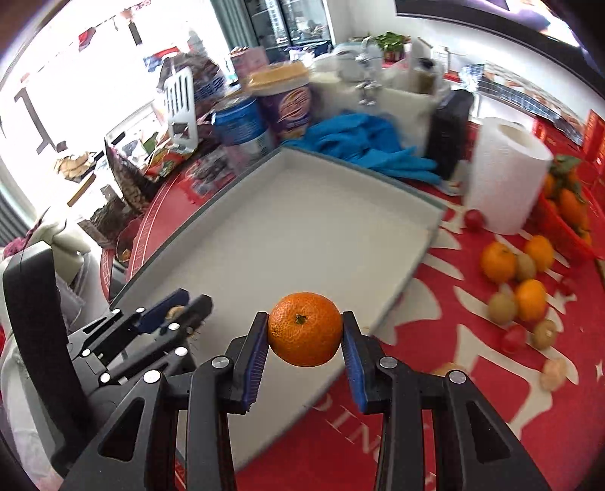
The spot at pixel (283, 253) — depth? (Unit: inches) 7.4 in
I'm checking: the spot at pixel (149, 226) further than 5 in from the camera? yes
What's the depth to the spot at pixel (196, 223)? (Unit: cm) 20.6 cm
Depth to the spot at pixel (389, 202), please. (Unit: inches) 7.4 in
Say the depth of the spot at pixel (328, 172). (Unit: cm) 21.7 cm
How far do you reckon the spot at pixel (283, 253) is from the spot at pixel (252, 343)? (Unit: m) 0.107 m
